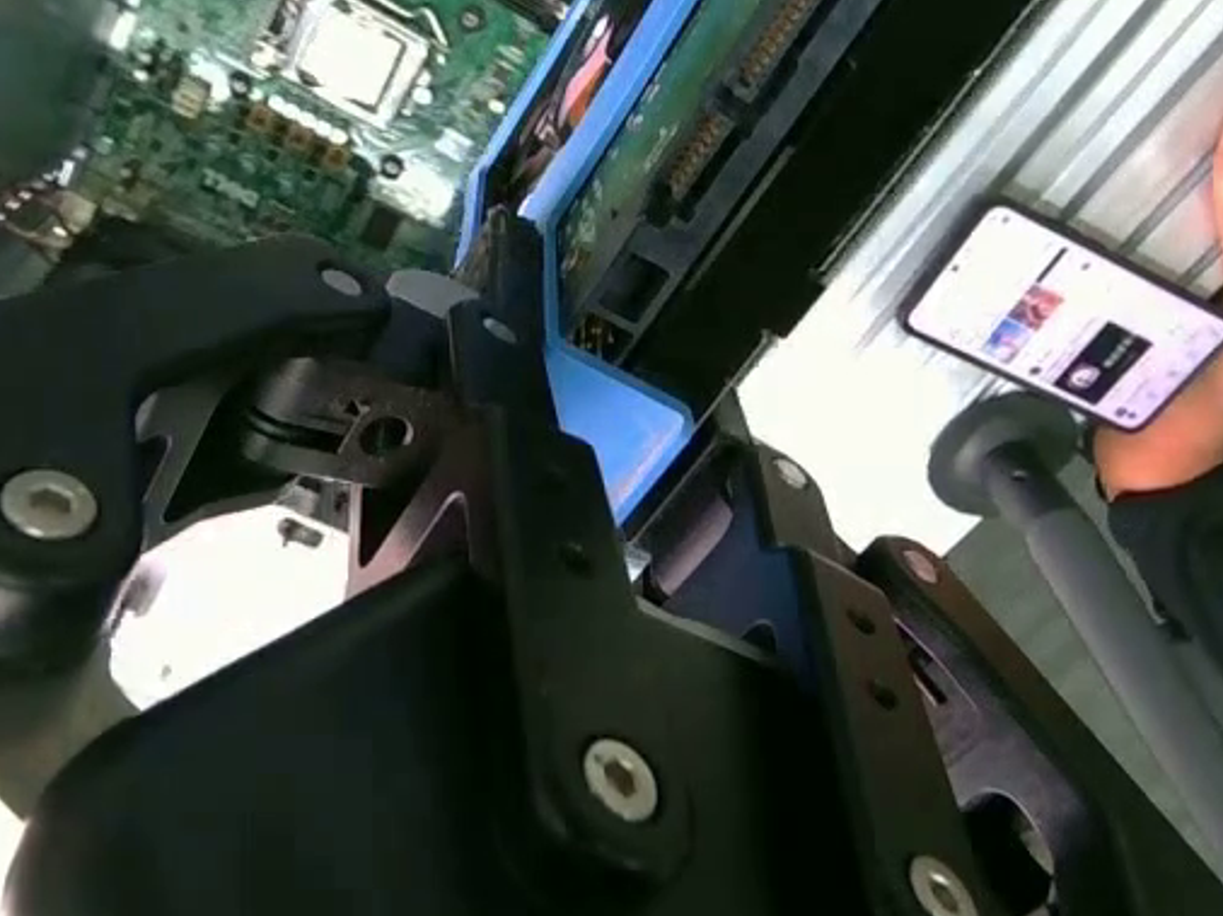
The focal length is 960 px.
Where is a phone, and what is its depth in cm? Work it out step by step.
Location: (1023, 300)
Edge pixels: (1035, 386), (1103, 250)
Size in the image = √((1103 − 1035)² + (386 − 250)²) = 152 px
Actual size ≈ 7.7 cm
Distance = focal length × actual size ÷ size in the image = 960 × 7.7 ÷ 152 = 48.6 cm
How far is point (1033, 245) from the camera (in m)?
0.46
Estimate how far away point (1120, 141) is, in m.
0.45
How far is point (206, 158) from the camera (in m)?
0.43
